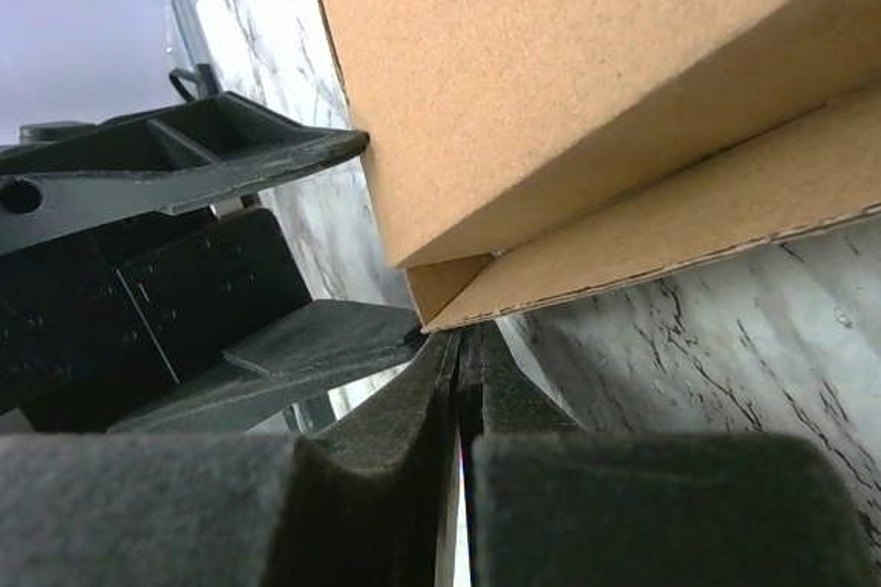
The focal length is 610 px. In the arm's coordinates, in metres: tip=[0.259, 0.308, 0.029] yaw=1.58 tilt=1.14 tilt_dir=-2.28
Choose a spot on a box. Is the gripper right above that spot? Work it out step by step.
Box: pixel (570, 60)
Spot straight below the gripper: (514, 314)
Offset right in the picture ≈ 0.064 m
Offset up in the picture ≈ 0.057 m
Picture right, in the arm's axes = (cos(yaw), sin(yaw)) = (cos(1.58), sin(1.58)) = (-0.009, 1.000)
Picture up, in the arm's axes = (-sin(yaw), cos(yaw)) = (-1.000, -0.009)
Move = offset right · picture right + offset up · picture up = 0.064 · (-0.009, 1.000) + 0.057 · (-1.000, -0.009) = (-0.058, 0.063) m
New position = tip + move = (0.259, 0.308) + (-0.058, 0.063) = (0.201, 0.371) m
Distance to move = √((-0.058)² + 0.063²) = 0.086 m
Lined up (within 0.02 m)? 0.086 ≥ 0.02, so no
